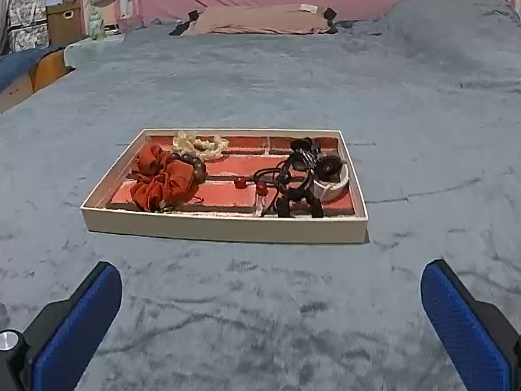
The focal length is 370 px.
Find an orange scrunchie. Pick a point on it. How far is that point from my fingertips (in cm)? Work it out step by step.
Where the fingertips would meet: pixel (270, 263), depth ≈ 12.9 cm
Orange scrunchie: pixel (167, 182), depth ≈ 45.5 cm
Ahead = object depth - fingertip depth = 45.5 - 12.9 = 32.6 cm
Right of the fingertips ≈ -12.9 cm
Down from the fingertips ≈ -1.1 cm
Distance = √(ahead² + right² + down²) = √(32.6² + (-12.9)² + (-1.1)²) = 35.1 cm
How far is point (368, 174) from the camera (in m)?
0.535
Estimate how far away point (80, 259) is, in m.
0.364
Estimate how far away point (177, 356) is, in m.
0.267
